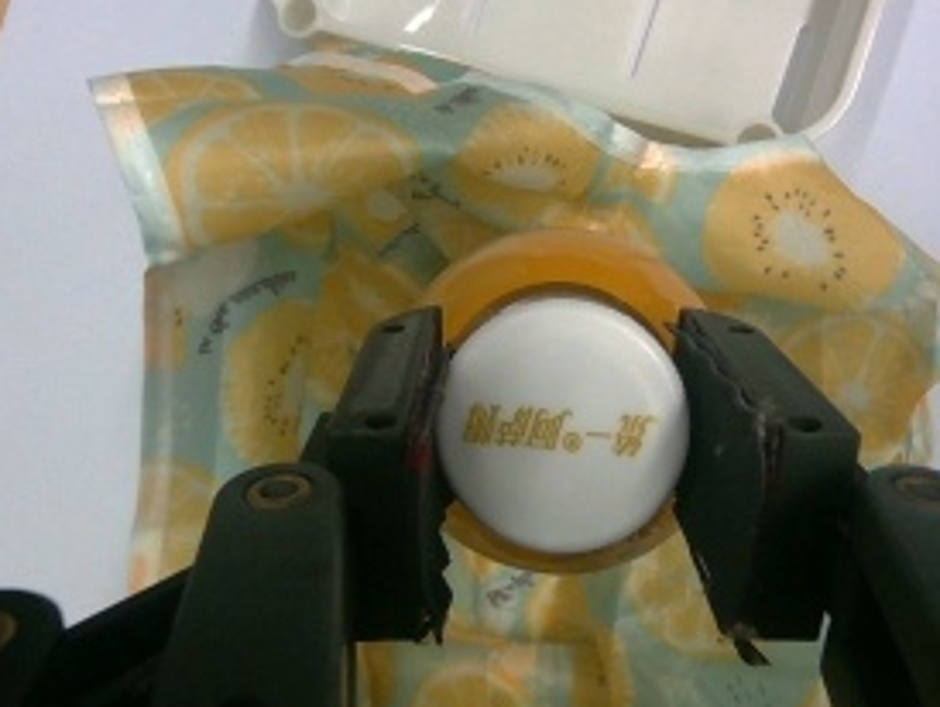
Would someone who claims the cream plastic tray seen at (x=701, y=29) lies left of the image centre be mistaken?
Answer: Yes.
After spinning the image half a turn, is the cream plastic tray seen at (x=701, y=29) on the left-hand side?
Answer: Yes.
